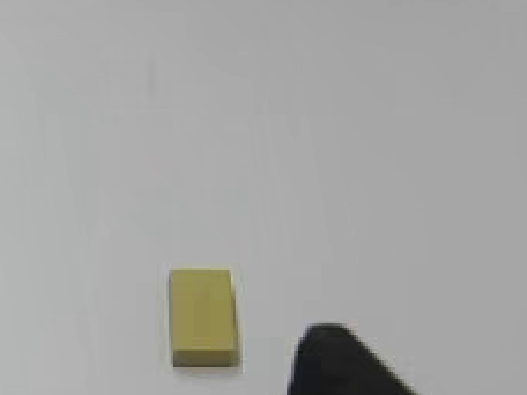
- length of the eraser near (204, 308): 0.032 m
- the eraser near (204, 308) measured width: 0.021 m
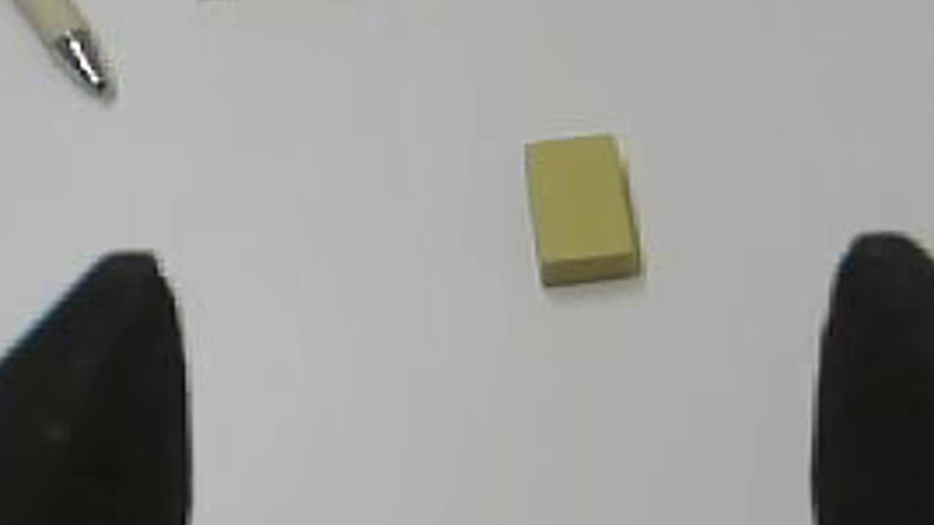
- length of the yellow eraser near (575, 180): 0.033 m
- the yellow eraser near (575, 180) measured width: 0.022 m
